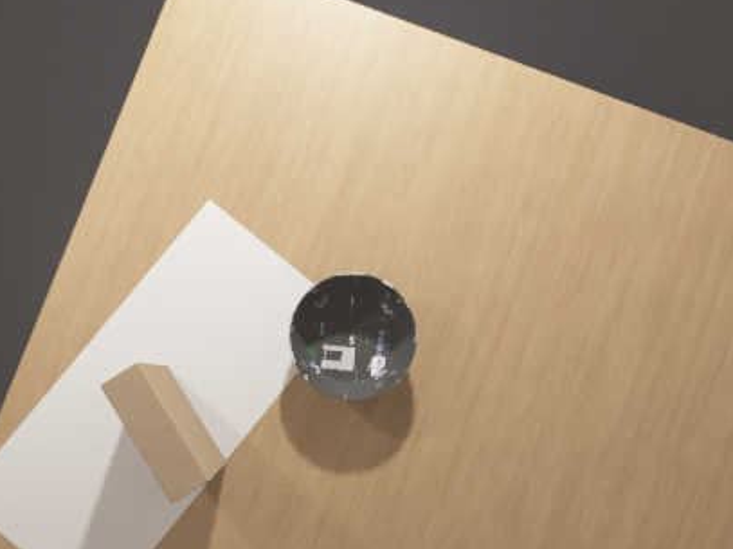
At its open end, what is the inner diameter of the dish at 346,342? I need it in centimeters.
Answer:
14.0
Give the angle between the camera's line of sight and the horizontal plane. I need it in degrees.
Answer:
81
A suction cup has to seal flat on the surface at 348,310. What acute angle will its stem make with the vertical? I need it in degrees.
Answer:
0
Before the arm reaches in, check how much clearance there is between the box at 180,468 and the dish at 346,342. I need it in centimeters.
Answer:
12.6
